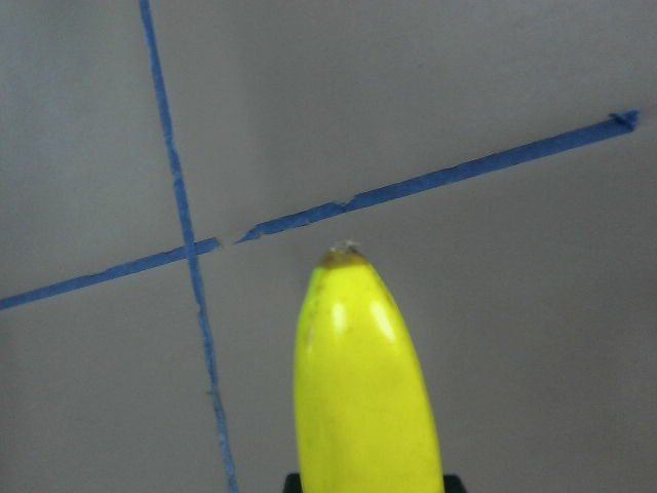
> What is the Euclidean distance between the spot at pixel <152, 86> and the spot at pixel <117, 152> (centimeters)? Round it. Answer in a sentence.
The distance separating the spot at pixel <152, 86> and the spot at pixel <117, 152> is roughly 6 cm.
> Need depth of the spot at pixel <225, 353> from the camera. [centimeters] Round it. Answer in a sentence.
The camera is separated from the spot at pixel <225, 353> by 35 cm.
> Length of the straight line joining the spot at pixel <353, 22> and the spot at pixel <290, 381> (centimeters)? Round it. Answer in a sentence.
The distance separating the spot at pixel <353, 22> and the spot at pixel <290, 381> is roughly 25 cm.
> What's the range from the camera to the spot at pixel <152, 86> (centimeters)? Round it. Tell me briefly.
The spot at pixel <152, 86> sits 39 cm from the camera.
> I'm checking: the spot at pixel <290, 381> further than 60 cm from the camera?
no
